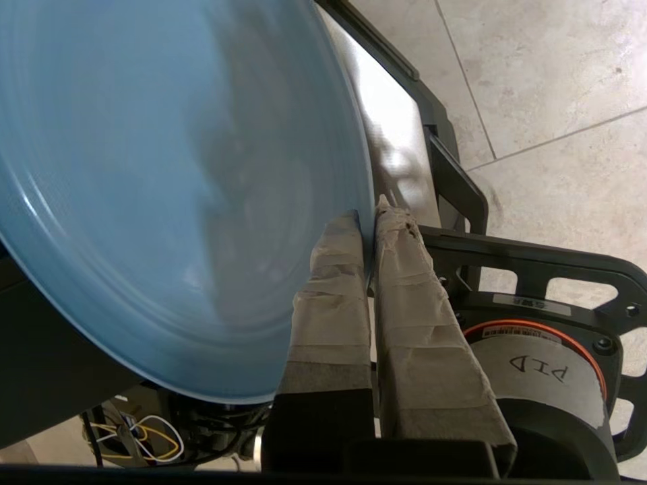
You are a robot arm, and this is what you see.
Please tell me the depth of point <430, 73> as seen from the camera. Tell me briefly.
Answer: Close to 63.6 cm.
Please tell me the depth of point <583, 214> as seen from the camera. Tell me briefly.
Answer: Close to 62.9 cm.
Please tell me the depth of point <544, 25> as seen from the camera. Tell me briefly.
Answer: Close to 55.4 cm.
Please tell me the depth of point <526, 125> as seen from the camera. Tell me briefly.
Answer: Close to 61.2 cm.
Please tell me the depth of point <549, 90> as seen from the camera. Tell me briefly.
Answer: Close to 58.2 cm.
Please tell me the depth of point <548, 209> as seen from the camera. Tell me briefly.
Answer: Close to 64.8 cm.
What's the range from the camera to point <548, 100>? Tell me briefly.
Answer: About 58.8 cm.
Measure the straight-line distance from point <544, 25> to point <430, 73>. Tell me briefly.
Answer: About 15.7 cm.
